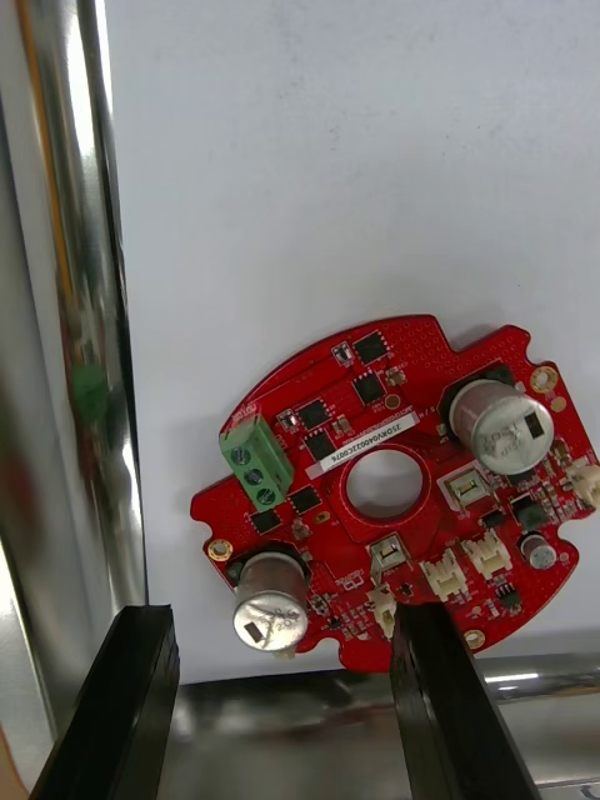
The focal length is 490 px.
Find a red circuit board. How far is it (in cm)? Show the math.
Pixel: (336, 551)
Edges: (310, 578), (546, 362)
Span in pixels = sqrt((546 - 310)**2 + (578 - 362)**2) = 320 px
True span ~ 7.4 cm
Depth = focal length * true span / span in pixels = 490 * 7.4 / 320 = 11.3 cm
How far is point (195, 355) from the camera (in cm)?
10.5
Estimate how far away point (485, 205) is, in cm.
9.9
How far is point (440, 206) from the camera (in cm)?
9.8
